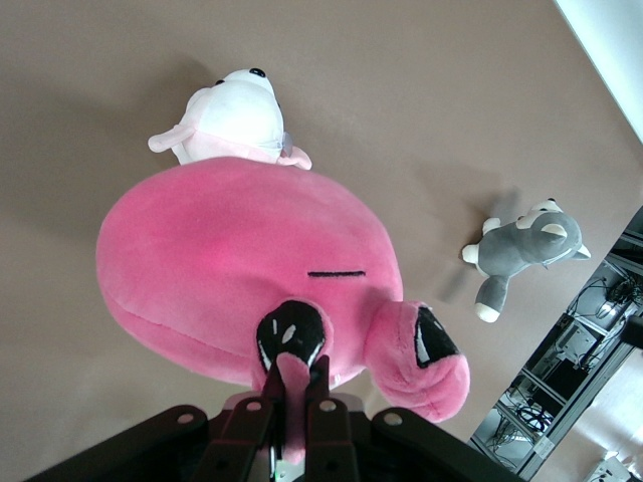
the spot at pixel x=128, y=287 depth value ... 18cm
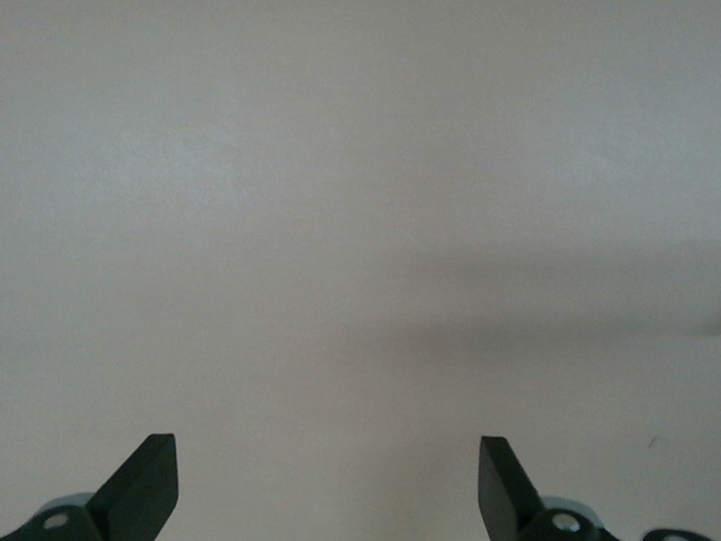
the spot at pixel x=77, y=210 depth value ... 61cm
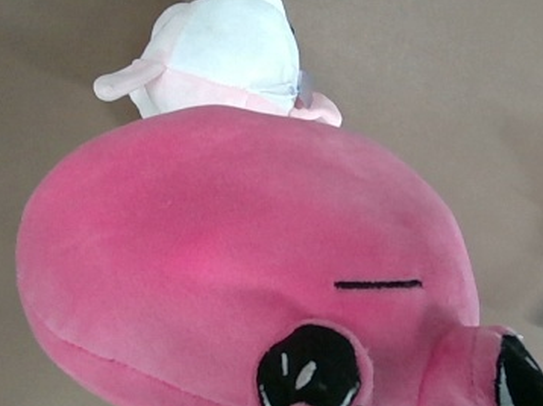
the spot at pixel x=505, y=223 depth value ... 72cm
